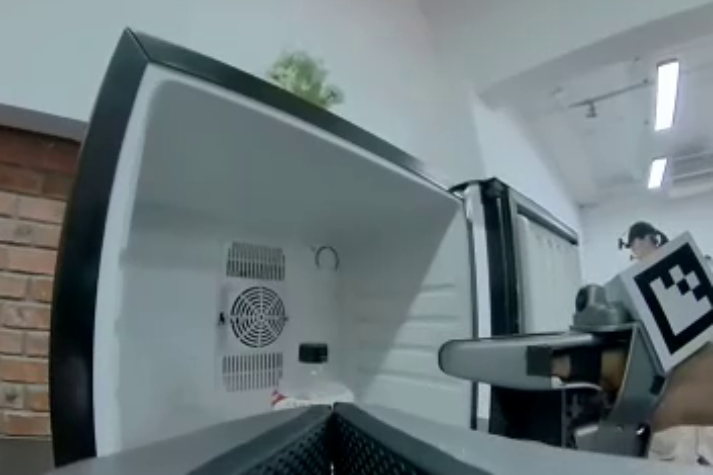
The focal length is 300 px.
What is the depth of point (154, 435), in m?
0.292
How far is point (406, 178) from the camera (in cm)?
31.8
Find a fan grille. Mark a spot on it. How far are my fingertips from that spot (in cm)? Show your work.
Where the fingertips would meet: pixel (355, 390), depth: about 11.0 cm
Fan grille: pixel (257, 316), depth: about 40.1 cm
Forward = object depth - fingertip depth = 40.1 - 11.0 = 29.1 cm
Right of the fingertips: about -11.2 cm
Down from the fingertips: about 3.6 cm
Straight-line distance = sqrt(forward^2 + right^2 + down^2) = sqrt(29.1^2 + (-11.2)^2 + 3.6^2) = 31.4 cm
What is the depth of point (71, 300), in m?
0.120
